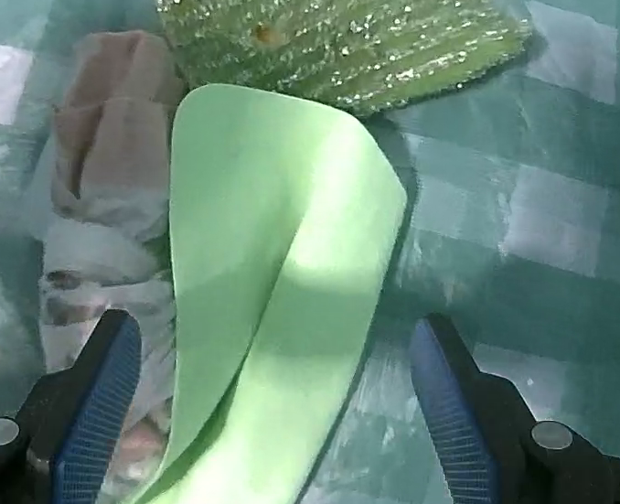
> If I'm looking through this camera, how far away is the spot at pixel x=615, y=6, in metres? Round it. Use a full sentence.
The spot at pixel x=615, y=6 lies at roughly 0.17 metres from the camera.
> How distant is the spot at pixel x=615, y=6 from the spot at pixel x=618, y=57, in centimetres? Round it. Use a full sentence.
Between the spot at pixel x=618, y=57 and the spot at pixel x=615, y=6, the distance is 2 centimetres.
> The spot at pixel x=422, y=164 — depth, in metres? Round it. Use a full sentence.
Looking through the camera, the spot at pixel x=422, y=164 is about 0.17 metres away.
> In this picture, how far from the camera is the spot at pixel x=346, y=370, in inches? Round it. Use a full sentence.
The camera sees the spot at pixel x=346, y=370 at a depth of 7 inches.
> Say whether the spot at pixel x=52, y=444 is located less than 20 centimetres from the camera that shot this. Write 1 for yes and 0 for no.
1
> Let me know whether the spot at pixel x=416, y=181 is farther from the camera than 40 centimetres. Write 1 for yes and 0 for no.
0
